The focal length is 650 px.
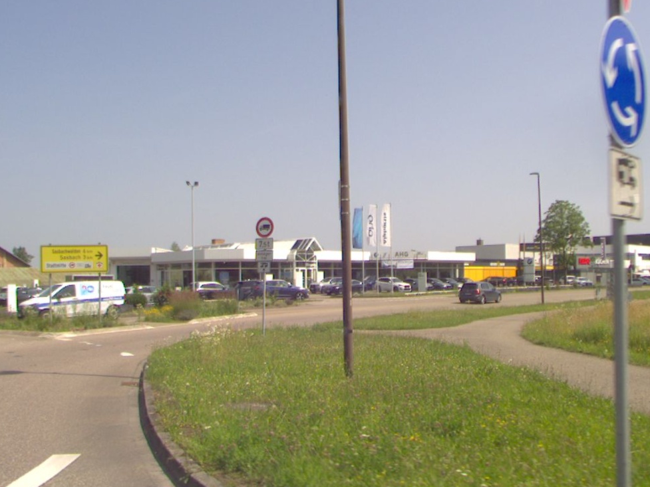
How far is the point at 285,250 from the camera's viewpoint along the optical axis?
7217cm

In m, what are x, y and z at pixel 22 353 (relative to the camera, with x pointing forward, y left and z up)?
(14.92, 6.97, -2.45)

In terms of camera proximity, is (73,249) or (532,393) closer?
(532,393)

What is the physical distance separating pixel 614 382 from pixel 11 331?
20.2 meters

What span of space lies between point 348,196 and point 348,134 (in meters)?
0.95

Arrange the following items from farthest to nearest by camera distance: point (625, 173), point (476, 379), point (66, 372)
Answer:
point (66, 372), point (476, 379), point (625, 173)

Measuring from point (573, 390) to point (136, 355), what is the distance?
9.65 metres

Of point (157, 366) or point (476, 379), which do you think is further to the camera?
point (157, 366)

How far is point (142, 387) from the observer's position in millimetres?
9543

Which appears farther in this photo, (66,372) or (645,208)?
(66,372)

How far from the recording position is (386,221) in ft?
191

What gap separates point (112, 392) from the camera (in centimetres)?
926

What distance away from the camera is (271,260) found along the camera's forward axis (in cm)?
1903

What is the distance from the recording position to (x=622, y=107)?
310cm

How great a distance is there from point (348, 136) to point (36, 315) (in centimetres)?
2012

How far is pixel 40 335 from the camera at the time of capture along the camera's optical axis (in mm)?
21060

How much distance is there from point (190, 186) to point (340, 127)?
43.5 metres

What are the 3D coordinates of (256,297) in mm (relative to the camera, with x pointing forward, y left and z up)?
(48473, 5117, -3916)

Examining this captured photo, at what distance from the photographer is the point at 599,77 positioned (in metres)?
2.93

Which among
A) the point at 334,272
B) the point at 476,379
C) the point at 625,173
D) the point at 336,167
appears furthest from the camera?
the point at 334,272

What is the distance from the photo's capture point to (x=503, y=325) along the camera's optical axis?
24.7 metres

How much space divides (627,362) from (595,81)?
10913 millimetres

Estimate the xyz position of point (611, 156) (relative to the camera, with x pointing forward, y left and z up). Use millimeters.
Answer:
(3027, -1319, 383)
